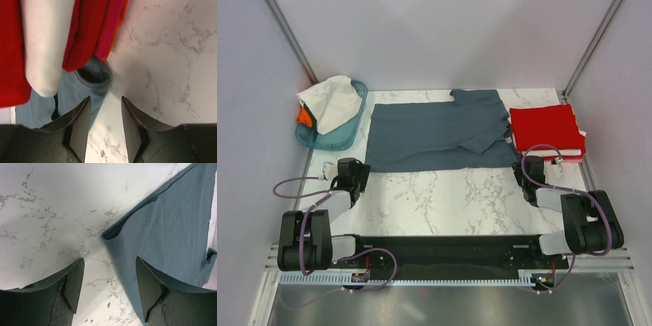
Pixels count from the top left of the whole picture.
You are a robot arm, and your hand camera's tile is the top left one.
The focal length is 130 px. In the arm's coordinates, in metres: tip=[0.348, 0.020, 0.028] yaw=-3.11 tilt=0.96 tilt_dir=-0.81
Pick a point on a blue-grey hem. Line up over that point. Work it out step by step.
Blue-grey hem: at (81, 88)
Where the gripper would land: (115, 96)
Offset right in the picture ≈ -0.045 m
Offset up in the picture ≈ 0.006 m
Picture right, in the arm's axes = (cos(yaw), sin(yaw)) = (cos(-3.11), sin(-3.11)) = (-1.000, -0.032)
Picture up, in the arm's axes = (-sin(yaw), cos(yaw)) = (0.032, -1.000)
Move = offset right × picture right + offset up × picture up = -0.045 × (-1.000, -0.032) + 0.006 × (0.032, -1.000) = (0.045, -0.005) m
Target = tip + move = (0.348, 0.020) + (0.045, -0.005) = (0.393, 0.015) m
Distance to move = √(0.045² + (-0.005)²) = 0.045 m
Lined up to begin with (within 0.02 m)? 0.045 ≥ 0.02, so no
